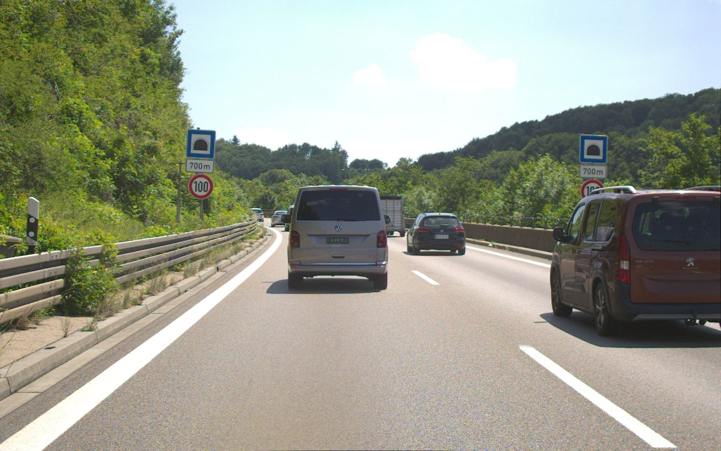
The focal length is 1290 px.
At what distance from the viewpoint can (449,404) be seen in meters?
9.98

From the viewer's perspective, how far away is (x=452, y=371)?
12000 mm

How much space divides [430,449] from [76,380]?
4.10 metres

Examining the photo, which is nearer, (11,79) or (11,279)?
(11,279)

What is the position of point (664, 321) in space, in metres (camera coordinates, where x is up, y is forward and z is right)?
(-1.11, 14.24, 3.39)

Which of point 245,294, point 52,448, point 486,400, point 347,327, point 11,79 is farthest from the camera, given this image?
point 11,79

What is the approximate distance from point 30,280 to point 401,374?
4.56 metres

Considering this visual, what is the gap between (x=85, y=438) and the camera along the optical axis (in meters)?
8.35

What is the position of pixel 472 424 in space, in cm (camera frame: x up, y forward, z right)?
(-142, 905, 81)

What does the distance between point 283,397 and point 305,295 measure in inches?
476

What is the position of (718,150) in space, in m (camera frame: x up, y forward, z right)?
(2.73, 50.35, 14.10)

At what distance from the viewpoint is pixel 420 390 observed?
1076cm

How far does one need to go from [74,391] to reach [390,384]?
8.75 ft

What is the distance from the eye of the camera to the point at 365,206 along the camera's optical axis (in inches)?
899

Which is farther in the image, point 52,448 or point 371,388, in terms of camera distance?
point 371,388

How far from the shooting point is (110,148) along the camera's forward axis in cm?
3642

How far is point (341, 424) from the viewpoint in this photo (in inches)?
355

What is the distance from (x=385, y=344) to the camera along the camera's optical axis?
14.3 meters

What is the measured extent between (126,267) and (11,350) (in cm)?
679

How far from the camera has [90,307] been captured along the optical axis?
1628 centimetres

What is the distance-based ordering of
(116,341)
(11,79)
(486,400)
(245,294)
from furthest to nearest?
(11,79) → (245,294) → (116,341) → (486,400)

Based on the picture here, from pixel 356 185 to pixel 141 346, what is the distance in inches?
376

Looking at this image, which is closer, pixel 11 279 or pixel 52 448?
pixel 52 448
